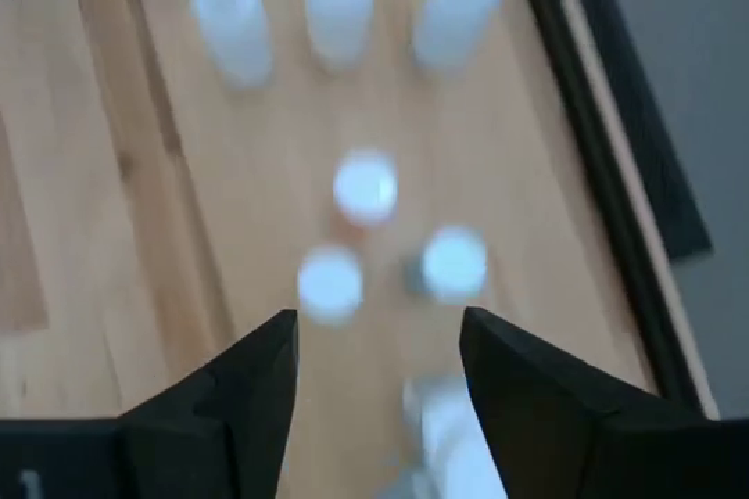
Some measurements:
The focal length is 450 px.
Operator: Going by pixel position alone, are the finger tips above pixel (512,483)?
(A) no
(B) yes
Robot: B
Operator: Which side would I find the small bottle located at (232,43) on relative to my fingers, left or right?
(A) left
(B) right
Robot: A
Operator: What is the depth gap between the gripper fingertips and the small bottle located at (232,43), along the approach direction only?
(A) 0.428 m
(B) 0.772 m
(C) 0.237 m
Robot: C
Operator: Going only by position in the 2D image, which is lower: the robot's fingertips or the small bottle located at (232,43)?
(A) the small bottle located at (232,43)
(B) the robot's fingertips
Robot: B
